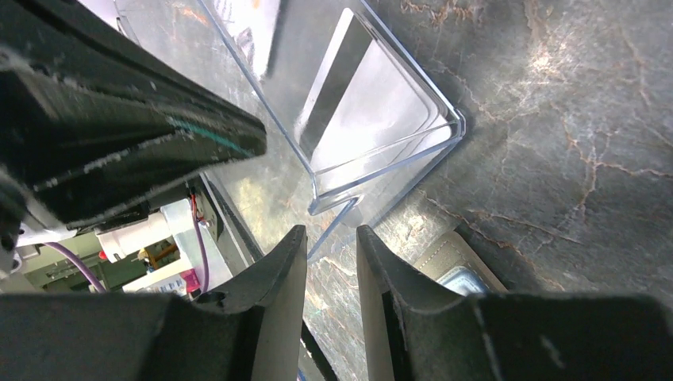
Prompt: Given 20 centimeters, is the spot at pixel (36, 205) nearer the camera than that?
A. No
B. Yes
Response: B

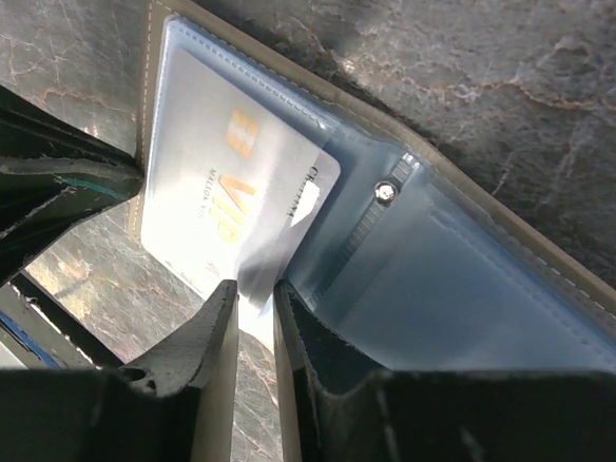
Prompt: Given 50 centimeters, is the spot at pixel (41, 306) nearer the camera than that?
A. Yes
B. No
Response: A

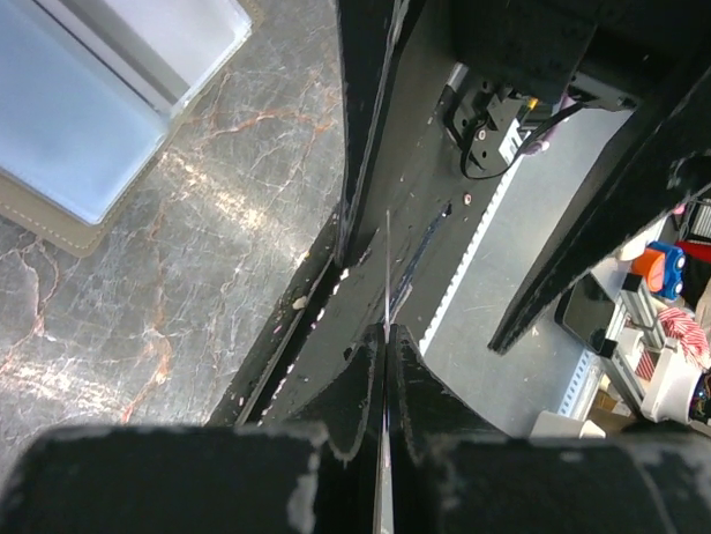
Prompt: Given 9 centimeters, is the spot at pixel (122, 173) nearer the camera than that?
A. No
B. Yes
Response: A

